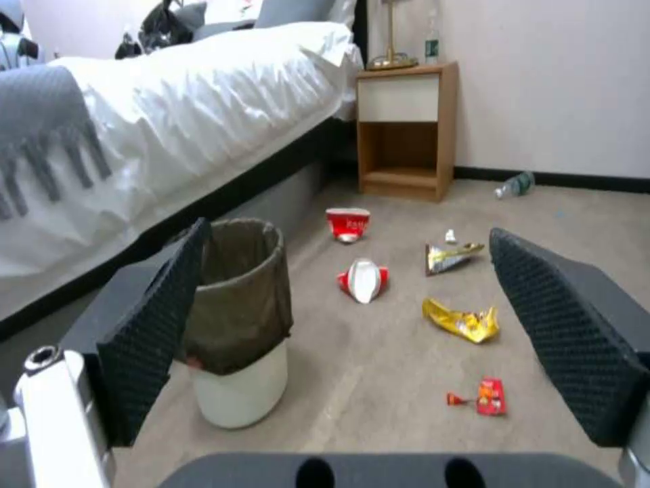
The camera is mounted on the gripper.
Is distance camera to the trash can at [239, 324] smaller than 0.23 metres? Write 1 for yes and 0 for no.
0

Is distance camera to the surface at [511, 118] smaller than 3 metres? Write 1 for yes and 0 for no.
1

Is distance camera to the surface at [487, 122] smaller than 2 metres? Write 1 for yes and 0 for no.
1

